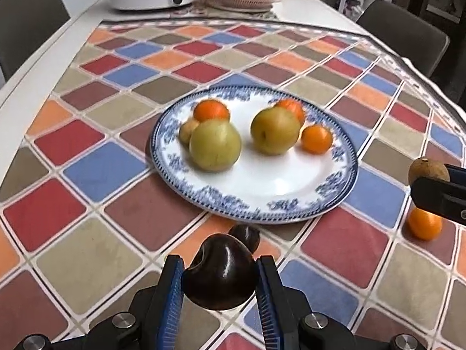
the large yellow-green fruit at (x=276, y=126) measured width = 5 centimetres
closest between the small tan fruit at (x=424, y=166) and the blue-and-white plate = The small tan fruit
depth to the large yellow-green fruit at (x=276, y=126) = 28 centimetres
